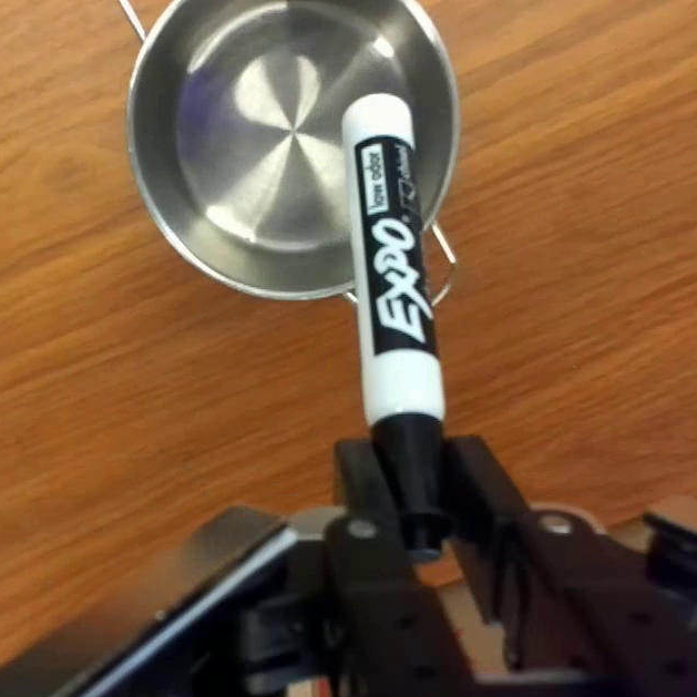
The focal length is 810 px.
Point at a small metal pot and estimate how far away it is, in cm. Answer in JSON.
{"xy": [253, 70], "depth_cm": 27.9}
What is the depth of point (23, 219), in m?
0.32
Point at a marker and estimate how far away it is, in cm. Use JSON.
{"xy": [400, 372], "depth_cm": 16.6}
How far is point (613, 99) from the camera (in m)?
0.30
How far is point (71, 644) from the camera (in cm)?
10.0
